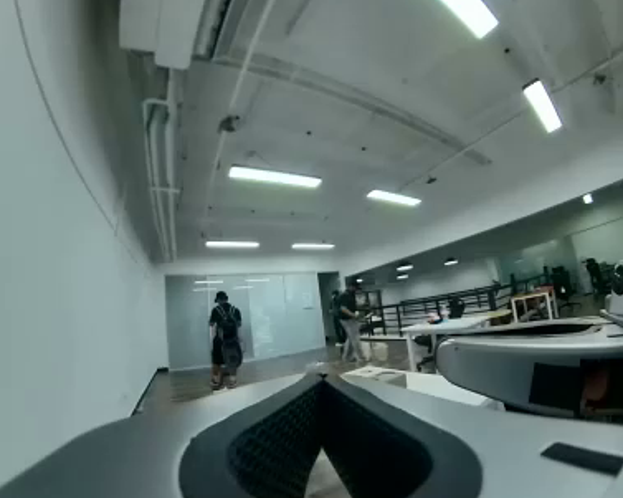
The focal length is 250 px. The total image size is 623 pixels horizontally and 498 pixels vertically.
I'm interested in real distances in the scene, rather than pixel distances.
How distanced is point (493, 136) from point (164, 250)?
20.489 ft

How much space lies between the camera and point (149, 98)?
1.576 meters

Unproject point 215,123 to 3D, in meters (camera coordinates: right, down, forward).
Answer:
(-1.250, -1.636, 2.968)

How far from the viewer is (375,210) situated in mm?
6259

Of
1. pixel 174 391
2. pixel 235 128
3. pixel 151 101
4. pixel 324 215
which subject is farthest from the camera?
pixel 324 215

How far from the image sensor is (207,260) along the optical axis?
228.03 inches

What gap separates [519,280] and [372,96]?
4.889 m

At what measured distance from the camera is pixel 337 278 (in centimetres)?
618.6

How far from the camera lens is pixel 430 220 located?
4.951 metres

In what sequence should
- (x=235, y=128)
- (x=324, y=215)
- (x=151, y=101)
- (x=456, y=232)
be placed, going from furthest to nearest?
(x=324, y=215), (x=456, y=232), (x=235, y=128), (x=151, y=101)

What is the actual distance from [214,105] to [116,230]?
1.814 meters

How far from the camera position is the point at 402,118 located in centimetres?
288.7

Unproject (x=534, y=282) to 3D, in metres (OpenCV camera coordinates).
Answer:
(4.794, 0.699, 4.266)

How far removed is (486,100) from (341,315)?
4063 mm

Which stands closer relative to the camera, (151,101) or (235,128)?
(151,101)

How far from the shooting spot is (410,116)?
2.843 meters

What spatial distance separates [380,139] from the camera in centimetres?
358.2

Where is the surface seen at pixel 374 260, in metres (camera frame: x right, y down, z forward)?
(1.504, 0.276, 5.877)

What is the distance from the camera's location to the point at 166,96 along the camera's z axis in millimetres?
1652

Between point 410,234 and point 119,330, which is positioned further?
point 410,234

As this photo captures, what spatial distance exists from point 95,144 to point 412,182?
4671 mm

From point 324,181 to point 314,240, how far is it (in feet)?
7.402
